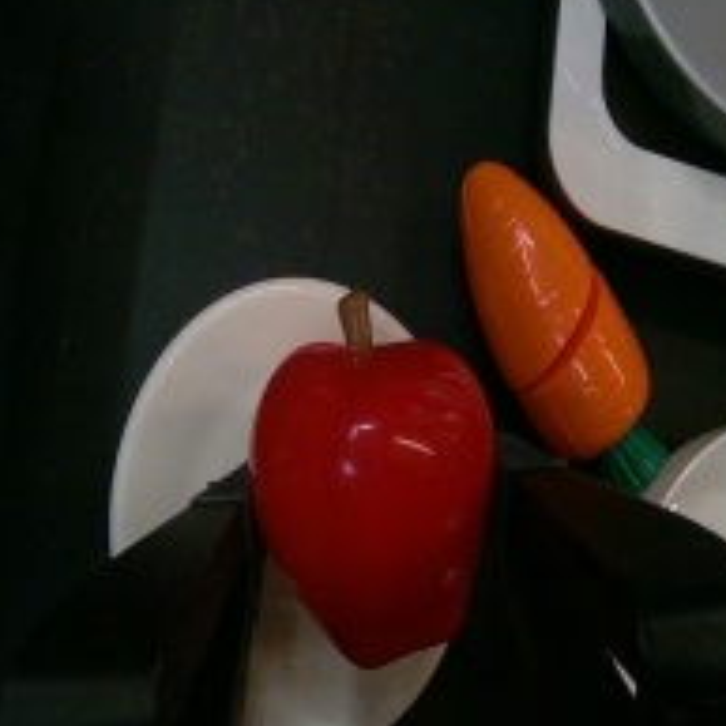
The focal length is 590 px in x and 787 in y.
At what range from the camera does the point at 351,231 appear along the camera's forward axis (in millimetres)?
179

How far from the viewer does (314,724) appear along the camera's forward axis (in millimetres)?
149

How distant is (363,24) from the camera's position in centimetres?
18.5

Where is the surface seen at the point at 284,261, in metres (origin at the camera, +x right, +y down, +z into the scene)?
(-0.023, -0.022, 0.174)

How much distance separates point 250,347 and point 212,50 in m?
0.07

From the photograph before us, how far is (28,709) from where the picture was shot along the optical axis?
69mm

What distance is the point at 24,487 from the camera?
15.8 cm

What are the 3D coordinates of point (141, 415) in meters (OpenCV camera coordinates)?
(-0.056, 0.010, 0.148)

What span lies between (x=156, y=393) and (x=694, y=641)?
0.403ft

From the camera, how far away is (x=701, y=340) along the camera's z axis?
19.1cm

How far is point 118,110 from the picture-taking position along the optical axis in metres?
0.17

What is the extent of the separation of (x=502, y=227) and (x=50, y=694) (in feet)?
0.43

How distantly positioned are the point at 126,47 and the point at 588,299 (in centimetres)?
14.2

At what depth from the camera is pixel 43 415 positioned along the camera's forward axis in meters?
0.16

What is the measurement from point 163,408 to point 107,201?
5.2 cm

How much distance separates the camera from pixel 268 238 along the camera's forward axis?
0.571 ft

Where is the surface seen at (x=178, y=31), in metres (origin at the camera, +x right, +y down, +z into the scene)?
(-0.055, -0.074, 0.176)

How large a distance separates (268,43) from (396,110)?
0.138ft
